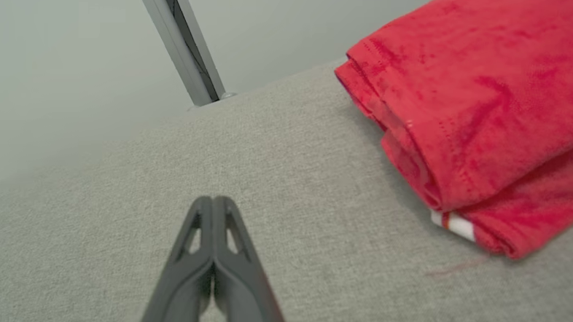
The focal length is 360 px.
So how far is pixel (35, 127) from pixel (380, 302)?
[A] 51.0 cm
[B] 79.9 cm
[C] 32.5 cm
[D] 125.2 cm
[B] 79.9 cm
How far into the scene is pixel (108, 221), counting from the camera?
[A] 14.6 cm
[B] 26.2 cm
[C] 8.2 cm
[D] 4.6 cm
[B] 26.2 cm
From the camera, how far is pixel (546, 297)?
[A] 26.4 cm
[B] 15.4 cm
[B] 15.4 cm
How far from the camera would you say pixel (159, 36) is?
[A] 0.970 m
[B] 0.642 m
[B] 0.642 m
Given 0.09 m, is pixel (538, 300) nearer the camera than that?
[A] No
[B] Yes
[A] No
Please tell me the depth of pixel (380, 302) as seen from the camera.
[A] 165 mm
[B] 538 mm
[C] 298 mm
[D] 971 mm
[A] 165 mm
